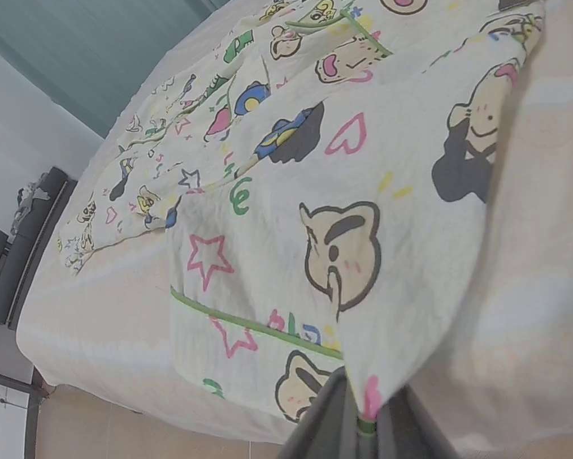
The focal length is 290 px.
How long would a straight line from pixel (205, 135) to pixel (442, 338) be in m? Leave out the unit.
0.227
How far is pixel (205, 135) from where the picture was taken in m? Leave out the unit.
0.238
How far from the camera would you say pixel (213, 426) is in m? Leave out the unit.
0.184
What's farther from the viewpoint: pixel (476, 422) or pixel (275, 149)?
pixel (275, 149)
